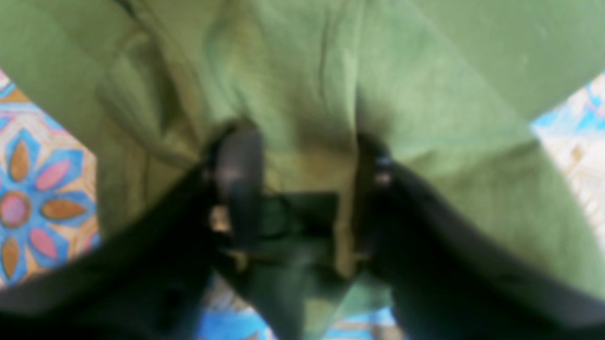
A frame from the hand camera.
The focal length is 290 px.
Operator: I need to know which is nearer the camera, the spot at pixel (x=511, y=233) or the spot at pixel (x=129, y=248).
[A] the spot at pixel (x=511, y=233)
[B] the spot at pixel (x=129, y=248)
Robot: B
Operator: Note to self: check how much farther the spot at pixel (x=567, y=94) is from the camera than the spot at pixel (x=250, y=311).
[A] 22 millimetres
[B] 34 millimetres
[C] 54 millimetres
[D] 85 millimetres
Robot: A
Operator: Depth to the spot at pixel (x=494, y=196), please.
[A] 215 millimetres
[B] 122 millimetres
Robot: B
Operator: What's the camera's distance to the spot at pixel (x=444, y=304)?
[A] 279 millimetres
[B] 573 millimetres
[C] 66 millimetres
[D] 136 millimetres
Robot: C
Operator: Give the 3D distance separating the spot at pixel (x=494, y=196) and the spot at pixel (x=567, y=94).
[A] 37 millimetres
[B] 75 millimetres
Robot: B
Operator: Guess how far the spot at pixel (x=71, y=200) is from the lens.
[A] 69 millimetres
[B] 237 millimetres
[C] 128 millimetres
Robot: C
